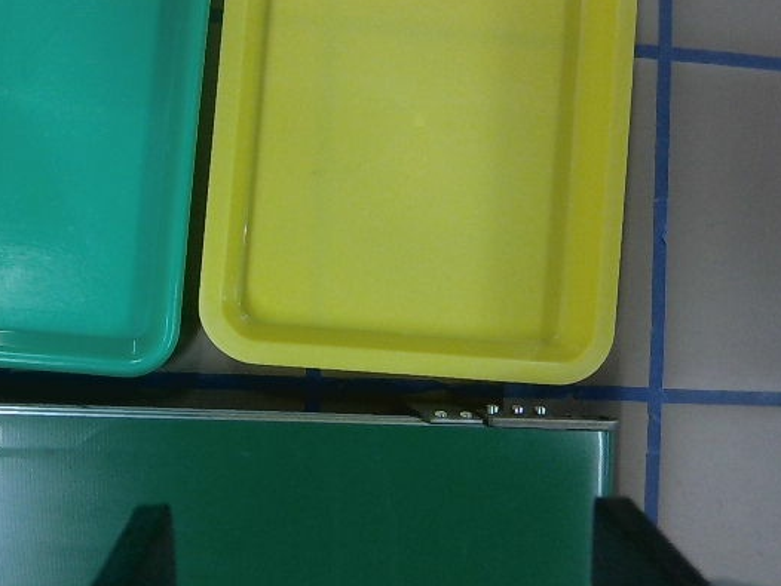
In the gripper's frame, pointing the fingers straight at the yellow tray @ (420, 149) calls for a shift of 0.050m to the right and 0.102m up.
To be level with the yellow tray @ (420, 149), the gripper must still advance 0.312m.
